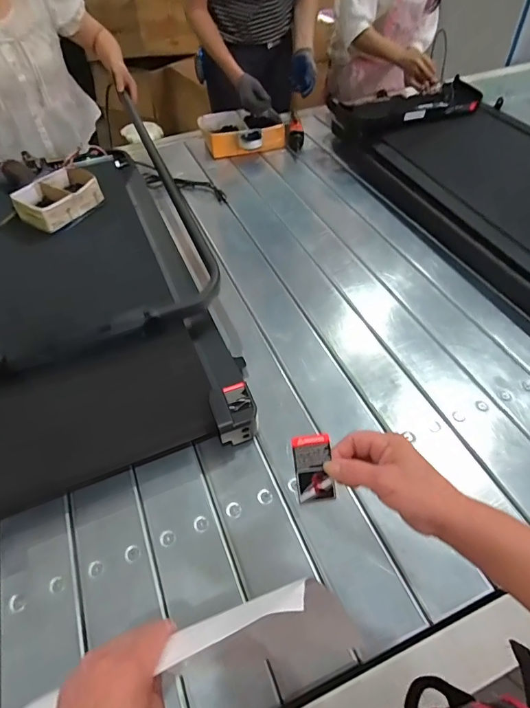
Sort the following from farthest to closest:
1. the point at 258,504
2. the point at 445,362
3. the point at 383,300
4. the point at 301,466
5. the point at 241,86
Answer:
the point at 241,86 > the point at 383,300 > the point at 445,362 > the point at 258,504 > the point at 301,466

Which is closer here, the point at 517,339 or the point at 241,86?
the point at 517,339

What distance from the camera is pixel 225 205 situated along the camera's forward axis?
1.23m

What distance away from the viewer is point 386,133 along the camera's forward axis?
1.31 m

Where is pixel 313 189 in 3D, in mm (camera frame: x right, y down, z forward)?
(154, -525, 1345)

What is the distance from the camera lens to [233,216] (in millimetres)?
1196

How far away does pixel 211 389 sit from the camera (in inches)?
27.27

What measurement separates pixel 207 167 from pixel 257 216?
1.106ft

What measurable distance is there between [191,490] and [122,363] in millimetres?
258

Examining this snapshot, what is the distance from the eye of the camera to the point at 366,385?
0.78 m

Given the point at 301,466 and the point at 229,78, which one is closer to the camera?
the point at 301,466

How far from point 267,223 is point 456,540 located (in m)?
1.00

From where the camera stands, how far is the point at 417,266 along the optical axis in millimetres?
1002

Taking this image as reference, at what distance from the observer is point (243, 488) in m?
0.65

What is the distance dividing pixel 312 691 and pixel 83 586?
31.9 cm

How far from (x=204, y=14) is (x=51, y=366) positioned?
4.380 ft

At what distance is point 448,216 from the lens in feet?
3.36

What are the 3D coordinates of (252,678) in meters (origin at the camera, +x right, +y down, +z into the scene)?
(-0.014, 0.379, 0.493)

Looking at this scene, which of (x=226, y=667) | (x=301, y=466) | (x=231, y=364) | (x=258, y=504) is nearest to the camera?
(x=301, y=466)

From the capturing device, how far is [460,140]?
58.74 inches

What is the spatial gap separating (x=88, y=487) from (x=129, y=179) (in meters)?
0.87

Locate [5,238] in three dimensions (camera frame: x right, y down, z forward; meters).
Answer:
(-0.607, -0.270, 0.984)

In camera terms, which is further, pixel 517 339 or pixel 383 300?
pixel 383 300
